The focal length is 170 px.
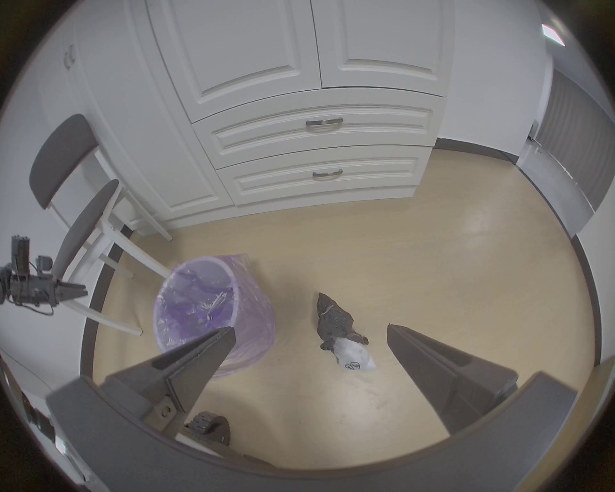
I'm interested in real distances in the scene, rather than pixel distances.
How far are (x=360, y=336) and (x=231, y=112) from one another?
703mm

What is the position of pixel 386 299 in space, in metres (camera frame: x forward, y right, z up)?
(0.465, 0.240, -0.161)

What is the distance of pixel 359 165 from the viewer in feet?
1.78

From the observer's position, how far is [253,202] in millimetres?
685

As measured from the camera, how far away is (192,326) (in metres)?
0.31

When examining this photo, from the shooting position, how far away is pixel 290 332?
45.1 cm

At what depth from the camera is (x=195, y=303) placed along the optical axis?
1.171ft

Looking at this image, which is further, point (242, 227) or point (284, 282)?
point (242, 227)

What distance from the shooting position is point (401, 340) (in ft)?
0.24

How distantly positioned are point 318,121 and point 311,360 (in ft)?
2.18

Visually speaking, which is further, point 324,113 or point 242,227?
point 242,227

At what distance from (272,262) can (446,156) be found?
1356mm

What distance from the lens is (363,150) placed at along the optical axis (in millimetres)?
493

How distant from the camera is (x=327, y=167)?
0.55m

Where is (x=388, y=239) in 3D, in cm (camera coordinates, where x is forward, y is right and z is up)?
(58.1, 29.9, 2.5)

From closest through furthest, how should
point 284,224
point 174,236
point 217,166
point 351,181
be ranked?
point 217,166
point 351,181
point 284,224
point 174,236

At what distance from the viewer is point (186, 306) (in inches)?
13.39

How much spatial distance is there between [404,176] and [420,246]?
0.928 ft

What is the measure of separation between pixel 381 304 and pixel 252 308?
1.214 ft

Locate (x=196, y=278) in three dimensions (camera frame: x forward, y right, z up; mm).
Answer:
(343, -262, -75)

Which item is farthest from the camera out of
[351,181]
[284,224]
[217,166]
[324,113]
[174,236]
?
[174,236]

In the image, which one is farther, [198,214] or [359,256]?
[198,214]

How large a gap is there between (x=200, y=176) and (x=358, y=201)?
65.5cm
